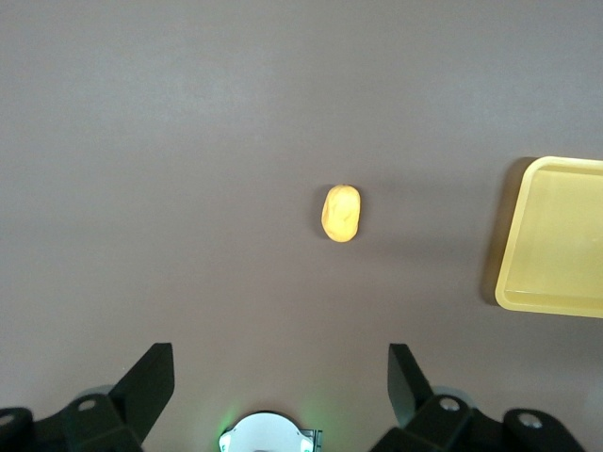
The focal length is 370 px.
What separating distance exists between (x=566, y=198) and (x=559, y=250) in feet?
0.29

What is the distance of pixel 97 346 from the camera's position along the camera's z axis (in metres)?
0.66

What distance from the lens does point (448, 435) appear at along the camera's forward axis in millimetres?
91

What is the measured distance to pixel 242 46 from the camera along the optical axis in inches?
20.79

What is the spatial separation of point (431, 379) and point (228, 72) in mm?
625

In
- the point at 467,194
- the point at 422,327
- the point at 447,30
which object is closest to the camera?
the point at 447,30

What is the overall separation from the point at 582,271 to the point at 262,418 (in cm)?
61.7

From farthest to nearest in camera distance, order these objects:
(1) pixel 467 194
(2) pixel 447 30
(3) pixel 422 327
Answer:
(3) pixel 422 327, (1) pixel 467 194, (2) pixel 447 30

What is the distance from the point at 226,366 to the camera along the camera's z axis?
665 millimetres

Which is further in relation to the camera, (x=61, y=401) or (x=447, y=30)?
(x=61, y=401)

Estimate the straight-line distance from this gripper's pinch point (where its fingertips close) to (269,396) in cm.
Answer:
57.5

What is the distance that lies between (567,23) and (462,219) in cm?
30.9

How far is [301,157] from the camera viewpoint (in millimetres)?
569

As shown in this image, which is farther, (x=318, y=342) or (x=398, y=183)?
(x=318, y=342)

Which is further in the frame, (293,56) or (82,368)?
(82,368)

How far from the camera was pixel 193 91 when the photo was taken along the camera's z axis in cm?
54.5

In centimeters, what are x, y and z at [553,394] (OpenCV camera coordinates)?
(45.3, 29.9, 65.8)

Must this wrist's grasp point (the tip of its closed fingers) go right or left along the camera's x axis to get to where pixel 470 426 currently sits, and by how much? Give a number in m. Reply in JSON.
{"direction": "right", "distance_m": 0.056}

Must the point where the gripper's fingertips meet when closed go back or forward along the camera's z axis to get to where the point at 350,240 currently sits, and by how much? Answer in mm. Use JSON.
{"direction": "forward", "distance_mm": 438}

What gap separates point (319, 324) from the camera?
25.17 inches

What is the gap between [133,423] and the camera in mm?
117

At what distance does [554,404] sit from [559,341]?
0.13 m

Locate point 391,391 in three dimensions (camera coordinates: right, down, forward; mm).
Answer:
(36, 66, 148)

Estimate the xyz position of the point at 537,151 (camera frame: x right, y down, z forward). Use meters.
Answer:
(0.359, -0.121, 0.557)

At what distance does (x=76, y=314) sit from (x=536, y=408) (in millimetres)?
852

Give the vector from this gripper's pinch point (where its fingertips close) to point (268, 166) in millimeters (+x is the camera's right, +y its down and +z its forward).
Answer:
(-47, -162, 408)

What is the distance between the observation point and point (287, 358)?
25.88 inches
